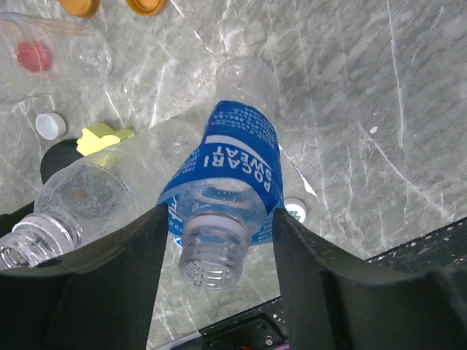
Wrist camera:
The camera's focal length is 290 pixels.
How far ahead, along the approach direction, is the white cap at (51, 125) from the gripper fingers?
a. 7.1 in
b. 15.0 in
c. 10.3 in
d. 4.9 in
a
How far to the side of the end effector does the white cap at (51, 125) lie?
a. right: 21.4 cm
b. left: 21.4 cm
b
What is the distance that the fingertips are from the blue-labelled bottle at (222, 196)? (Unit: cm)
1.5 cm
